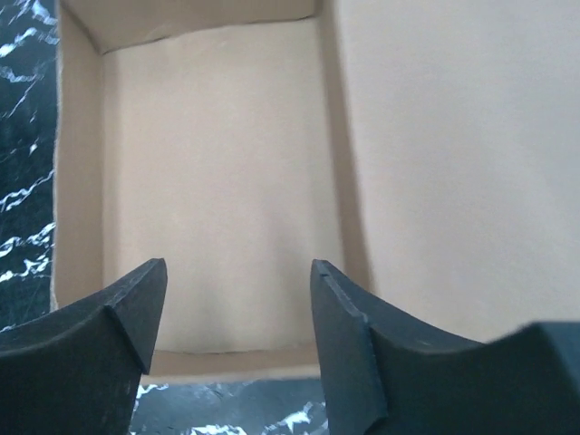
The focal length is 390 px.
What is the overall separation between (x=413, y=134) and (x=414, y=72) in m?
0.05

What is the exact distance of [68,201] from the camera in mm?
260

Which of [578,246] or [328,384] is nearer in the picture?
[328,384]

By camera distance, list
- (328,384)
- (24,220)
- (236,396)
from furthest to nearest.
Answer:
(24,220), (236,396), (328,384)

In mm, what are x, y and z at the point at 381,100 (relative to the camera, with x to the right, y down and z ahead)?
(67, -87, 299)

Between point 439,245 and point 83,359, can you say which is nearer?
point 83,359

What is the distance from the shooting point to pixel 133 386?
10.4 centimetres

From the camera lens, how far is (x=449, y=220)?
28.2 centimetres

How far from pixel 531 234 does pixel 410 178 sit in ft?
0.29

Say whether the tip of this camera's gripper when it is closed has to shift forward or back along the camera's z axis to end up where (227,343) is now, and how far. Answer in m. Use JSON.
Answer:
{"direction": "forward", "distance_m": 0.124}

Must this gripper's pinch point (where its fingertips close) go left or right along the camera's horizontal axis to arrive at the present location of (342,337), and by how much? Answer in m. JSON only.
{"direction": "right", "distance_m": 0.033}

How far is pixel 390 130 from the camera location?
0.29 metres

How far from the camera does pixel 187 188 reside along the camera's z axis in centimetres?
29.1

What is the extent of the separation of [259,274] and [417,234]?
0.11m

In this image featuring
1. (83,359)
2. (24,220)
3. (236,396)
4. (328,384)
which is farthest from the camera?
(24,220)

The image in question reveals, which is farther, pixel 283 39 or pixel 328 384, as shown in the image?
pixel 283 39

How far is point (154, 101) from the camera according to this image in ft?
1.00

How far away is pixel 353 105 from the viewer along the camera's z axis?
29.9 centimetres

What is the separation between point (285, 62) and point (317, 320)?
0.772 feet

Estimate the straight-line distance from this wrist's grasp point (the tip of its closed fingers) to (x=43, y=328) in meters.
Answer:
0.08

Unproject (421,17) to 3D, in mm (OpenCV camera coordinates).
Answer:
(100, -153, 309)

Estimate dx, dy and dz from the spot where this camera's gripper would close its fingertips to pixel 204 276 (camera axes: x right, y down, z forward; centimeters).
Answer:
(-4.1, 2.4, 13.2)

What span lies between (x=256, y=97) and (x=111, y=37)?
128 mm

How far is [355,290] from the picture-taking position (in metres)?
0.11

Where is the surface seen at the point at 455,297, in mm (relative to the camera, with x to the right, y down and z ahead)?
(110, 54, 273)

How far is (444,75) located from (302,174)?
0.421ft

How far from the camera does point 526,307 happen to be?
27.1 centimetres
